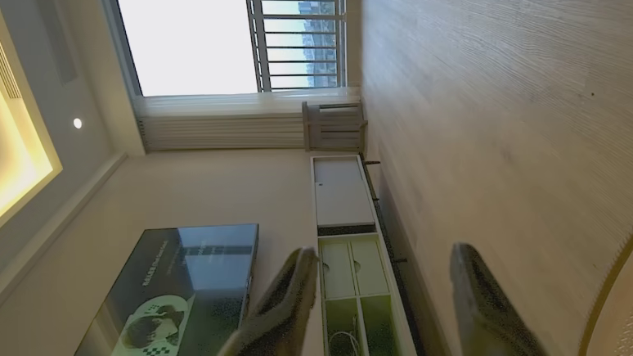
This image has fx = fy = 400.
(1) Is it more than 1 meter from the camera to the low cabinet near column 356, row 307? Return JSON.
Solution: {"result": true}
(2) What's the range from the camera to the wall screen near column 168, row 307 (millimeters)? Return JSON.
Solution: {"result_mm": 2199}
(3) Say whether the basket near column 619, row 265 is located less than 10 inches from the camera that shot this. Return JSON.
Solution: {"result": false}
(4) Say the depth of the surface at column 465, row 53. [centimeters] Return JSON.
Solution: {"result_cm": 123.1}
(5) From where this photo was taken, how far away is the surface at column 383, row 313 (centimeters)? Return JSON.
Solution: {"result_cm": 174.5}
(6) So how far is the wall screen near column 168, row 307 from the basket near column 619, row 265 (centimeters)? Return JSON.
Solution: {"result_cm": 217.6}
